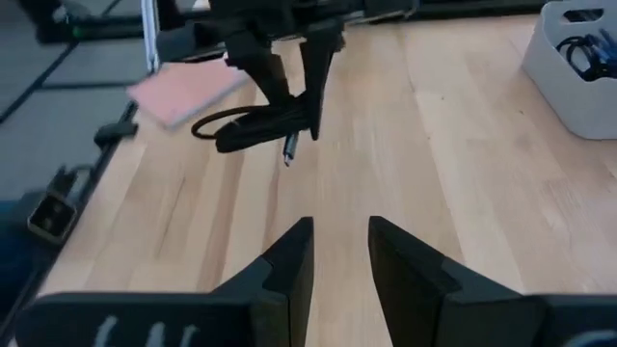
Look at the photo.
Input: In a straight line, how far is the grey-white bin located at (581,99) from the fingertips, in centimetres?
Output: 39.4 centimeters
